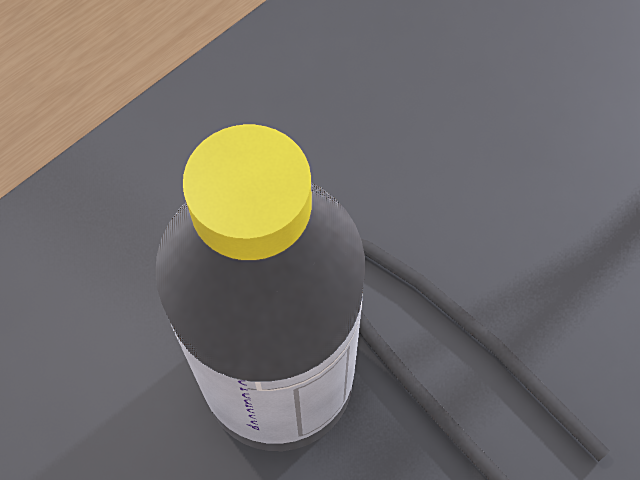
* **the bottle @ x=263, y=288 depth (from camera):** 238 mm
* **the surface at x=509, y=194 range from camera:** 409 mm
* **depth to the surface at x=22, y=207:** 408 mm
